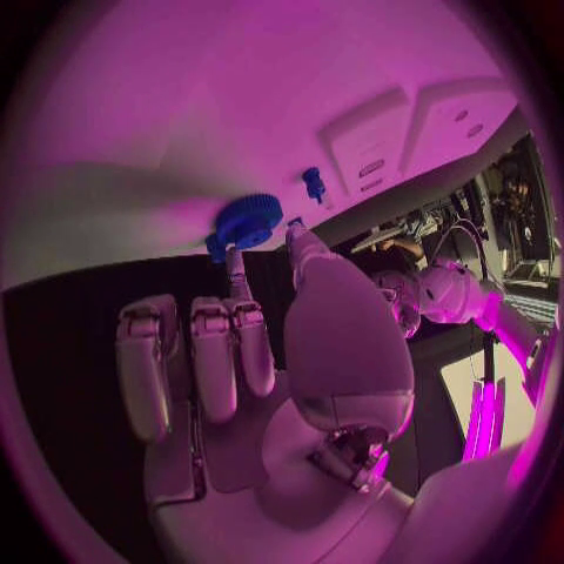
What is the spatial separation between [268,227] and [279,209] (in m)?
0.02

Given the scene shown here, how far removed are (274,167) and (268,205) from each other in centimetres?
3.0

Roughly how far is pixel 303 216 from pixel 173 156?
0.539 feet

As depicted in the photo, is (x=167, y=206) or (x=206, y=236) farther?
(x=206, y=236)

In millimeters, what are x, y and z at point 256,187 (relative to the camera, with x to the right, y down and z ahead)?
(-15, -53, 105)

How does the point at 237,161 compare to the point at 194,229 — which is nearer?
the point at 237,161

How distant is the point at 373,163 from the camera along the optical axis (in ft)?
0.33

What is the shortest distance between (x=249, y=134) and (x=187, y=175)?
0.04 m

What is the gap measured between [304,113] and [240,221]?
0.08 m

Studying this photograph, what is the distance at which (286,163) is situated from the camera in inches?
3.60

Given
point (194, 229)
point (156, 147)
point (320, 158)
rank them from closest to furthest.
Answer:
1. point (156, 147)
2. point (320, 158)
3. point (194, 229)

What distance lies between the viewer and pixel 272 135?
0.218 ft

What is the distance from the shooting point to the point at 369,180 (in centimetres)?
12.9

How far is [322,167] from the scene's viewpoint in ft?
0.35

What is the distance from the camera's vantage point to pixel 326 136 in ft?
0.24

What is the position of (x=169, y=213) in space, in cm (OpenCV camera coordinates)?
(-7.0, -3.6, 8.7)

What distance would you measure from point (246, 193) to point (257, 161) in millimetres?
29

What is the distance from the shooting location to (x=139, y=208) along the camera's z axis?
0.220 feet

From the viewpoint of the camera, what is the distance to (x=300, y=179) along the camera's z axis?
0.373ft

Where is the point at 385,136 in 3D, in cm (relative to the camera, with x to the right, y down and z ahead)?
(7.0, -7.5, 7.2)

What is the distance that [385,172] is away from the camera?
4.72 inches

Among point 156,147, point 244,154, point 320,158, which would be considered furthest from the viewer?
point 320,158

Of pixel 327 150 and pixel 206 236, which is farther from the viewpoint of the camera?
pixel 206 236
